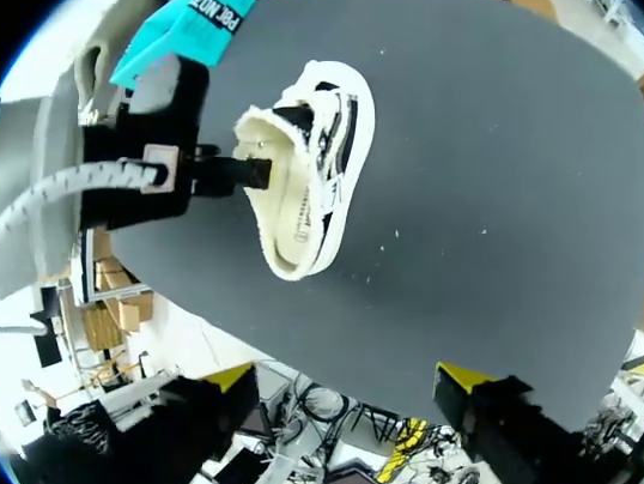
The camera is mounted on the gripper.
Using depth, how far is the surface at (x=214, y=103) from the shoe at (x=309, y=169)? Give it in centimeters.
32.7cm
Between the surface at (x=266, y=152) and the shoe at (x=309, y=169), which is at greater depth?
the surface at (x=266, y=152)
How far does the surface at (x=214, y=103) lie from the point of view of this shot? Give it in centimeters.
37.8cm
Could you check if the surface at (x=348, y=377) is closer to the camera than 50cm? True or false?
true
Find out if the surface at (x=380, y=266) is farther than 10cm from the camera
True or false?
true
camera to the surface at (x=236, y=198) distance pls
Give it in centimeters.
35.0cm
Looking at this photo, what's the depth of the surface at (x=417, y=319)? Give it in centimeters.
25.5cm
